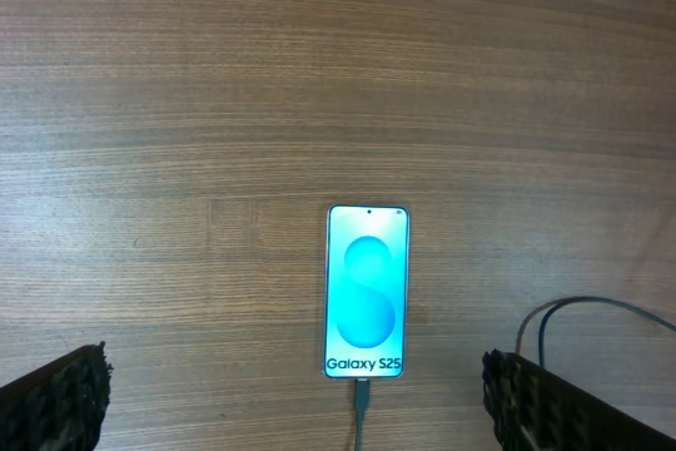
**What is the real-world size of the phone at (367, 229) at its longest? A rough figure will do.**
14 cm.

**What gripper opening do I need for the phone at (367, 229)? A rough figure will do.**
7 cm.

**Depth to the phone at (367, 229), please. A rough figure will do.**
35 cm.

